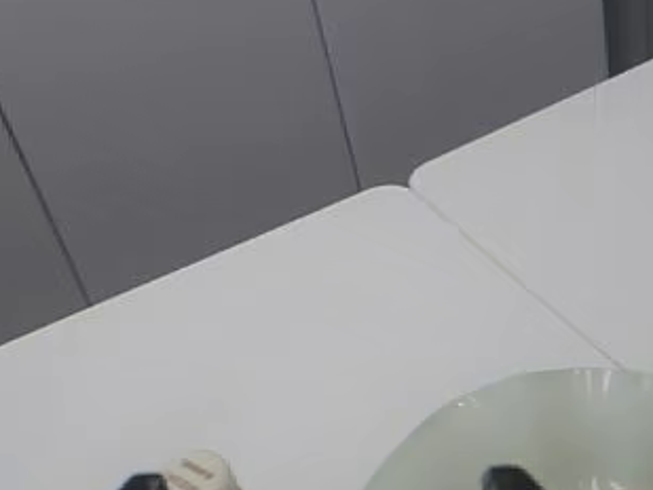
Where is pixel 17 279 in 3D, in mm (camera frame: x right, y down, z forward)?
(-403, 46, 1357)

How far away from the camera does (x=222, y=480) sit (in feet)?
1.315

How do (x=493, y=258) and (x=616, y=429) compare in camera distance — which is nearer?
(x=616, y=429)

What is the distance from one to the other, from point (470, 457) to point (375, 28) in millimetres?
925

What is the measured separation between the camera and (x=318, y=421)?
65.6 cm

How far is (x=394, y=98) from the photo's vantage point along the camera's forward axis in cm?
144.6

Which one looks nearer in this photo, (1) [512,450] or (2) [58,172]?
(1) [512,450]

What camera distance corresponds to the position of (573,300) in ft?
2.280

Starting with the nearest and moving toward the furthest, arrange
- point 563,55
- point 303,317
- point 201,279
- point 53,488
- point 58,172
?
point 53,488 → point 303,317 → point 201,279 → point 58,172 → point 563,55

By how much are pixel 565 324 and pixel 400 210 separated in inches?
7.88

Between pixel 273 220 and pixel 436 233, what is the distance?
0.687 metres

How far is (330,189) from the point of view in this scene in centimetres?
147.6

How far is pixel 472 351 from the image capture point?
2.218 feet

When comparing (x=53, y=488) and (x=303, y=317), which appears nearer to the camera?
(x=53, y=488)

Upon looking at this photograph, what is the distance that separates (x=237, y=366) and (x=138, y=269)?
28.65 inches

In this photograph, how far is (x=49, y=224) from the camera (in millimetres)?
1340

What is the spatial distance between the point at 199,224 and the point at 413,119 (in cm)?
33.6

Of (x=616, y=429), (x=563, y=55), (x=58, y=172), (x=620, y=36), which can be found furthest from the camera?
(x=620, y=36)

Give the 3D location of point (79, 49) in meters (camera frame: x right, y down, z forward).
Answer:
(-0.294, -0.232, 1.248)

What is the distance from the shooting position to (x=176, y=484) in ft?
1.321

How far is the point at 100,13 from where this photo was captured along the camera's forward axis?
123.8 centimetres

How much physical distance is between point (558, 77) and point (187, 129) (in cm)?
56.3

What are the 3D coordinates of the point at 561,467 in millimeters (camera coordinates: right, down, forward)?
(127, 121, 558)
